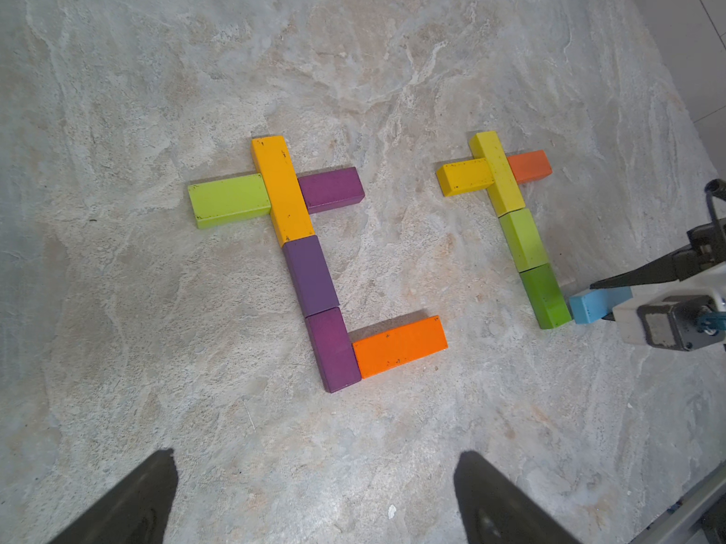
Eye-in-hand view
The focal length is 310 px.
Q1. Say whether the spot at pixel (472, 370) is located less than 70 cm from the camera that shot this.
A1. Yes

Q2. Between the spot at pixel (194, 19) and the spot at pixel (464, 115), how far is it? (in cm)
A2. About 29.3 cm

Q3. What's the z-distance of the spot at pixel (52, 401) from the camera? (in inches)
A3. About 6.6 in

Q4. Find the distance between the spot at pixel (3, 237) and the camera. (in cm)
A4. About 17.8 cm

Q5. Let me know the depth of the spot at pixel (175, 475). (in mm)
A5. About 83 mm

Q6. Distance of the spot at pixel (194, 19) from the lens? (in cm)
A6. About 27.5 cm

